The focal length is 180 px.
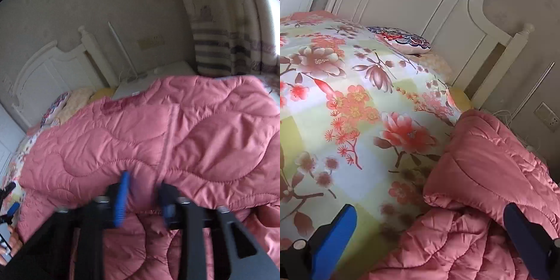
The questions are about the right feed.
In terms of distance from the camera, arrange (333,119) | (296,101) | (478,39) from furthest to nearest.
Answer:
(478,39)
(333,119)
(296,101)

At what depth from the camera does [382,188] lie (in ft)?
0.602

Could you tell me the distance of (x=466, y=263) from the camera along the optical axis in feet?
0.409

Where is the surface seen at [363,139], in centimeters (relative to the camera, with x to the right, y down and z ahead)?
(-6.9, -0.2, 21.8)

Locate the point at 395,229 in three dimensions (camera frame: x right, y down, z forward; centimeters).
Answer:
(-2.3, 8.2, 15.6)

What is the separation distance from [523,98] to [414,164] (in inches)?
38.51

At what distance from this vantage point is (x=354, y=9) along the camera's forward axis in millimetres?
1127

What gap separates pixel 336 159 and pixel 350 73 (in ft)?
0.444

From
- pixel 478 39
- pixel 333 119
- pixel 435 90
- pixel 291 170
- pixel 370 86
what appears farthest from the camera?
pixel 478 39

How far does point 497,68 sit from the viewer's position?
3.037ft

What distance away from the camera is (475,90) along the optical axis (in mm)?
1044

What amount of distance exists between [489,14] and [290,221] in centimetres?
118.4

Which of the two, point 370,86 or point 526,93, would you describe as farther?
point 526,93

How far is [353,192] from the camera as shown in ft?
0.541

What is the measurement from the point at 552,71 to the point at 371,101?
1.045 metres

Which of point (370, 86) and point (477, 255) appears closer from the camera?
point (477, 255)

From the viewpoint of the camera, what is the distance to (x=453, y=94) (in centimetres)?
95.7

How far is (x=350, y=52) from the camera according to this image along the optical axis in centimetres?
26.8

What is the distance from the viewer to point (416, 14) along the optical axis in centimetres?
98.5

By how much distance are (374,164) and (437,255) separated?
119 mm

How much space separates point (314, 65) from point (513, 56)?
99.0 centimetres

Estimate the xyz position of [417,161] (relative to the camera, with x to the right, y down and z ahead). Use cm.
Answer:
(-0.3, 2.8, 23.7)

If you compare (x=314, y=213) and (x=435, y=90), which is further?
(x=435, y=90)
